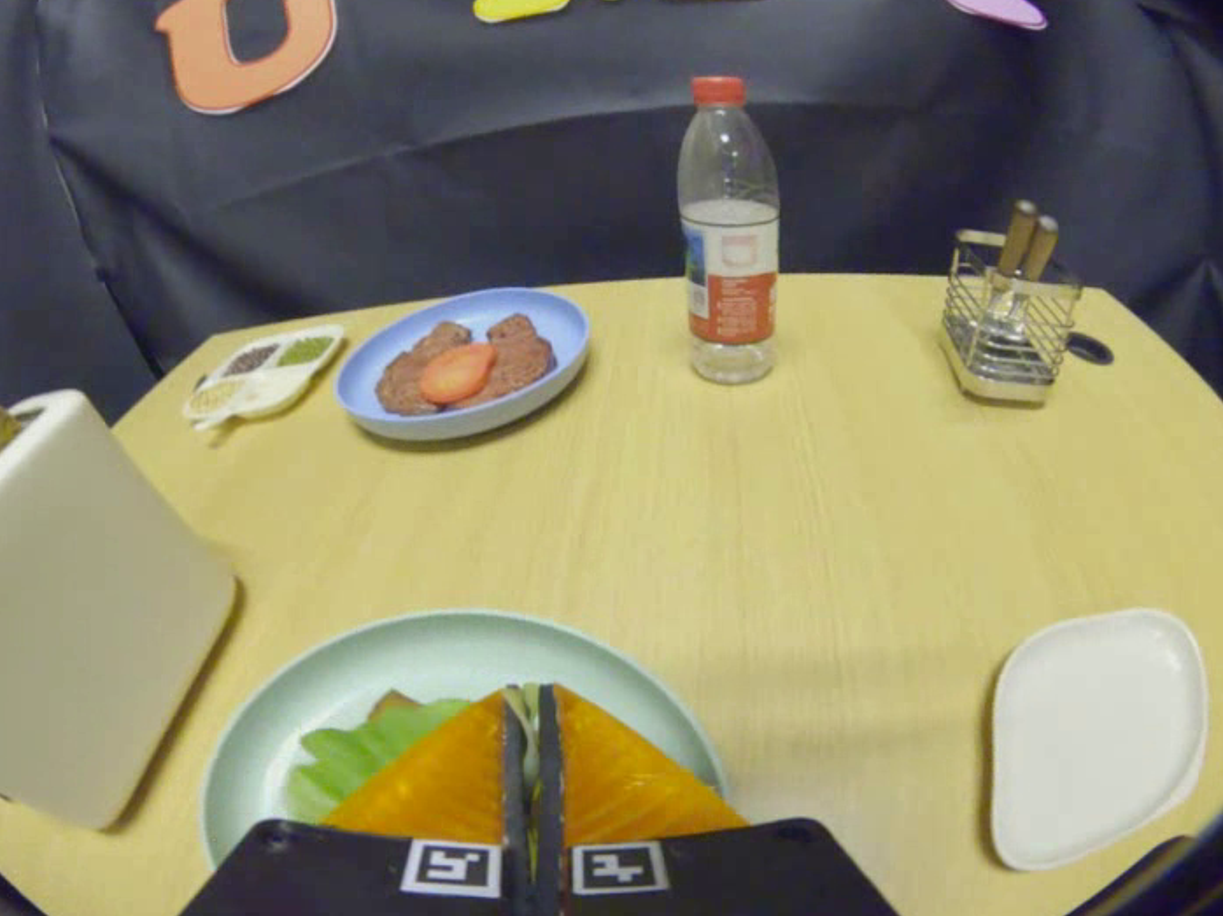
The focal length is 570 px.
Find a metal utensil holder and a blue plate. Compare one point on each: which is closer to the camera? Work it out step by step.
Metal utensil holder: pixel (1004, 342), depth: about 29.6 cm
Blue plate: pixel (561, 324), depth: about 46.7 cm
Compare the depths: 29.6 < 46.7
Closer: metal utensil holder
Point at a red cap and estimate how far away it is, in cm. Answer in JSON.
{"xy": [715, 91], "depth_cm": 25.4}
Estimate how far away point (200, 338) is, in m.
0.804
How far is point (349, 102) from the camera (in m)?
0.555
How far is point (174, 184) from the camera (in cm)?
61.9
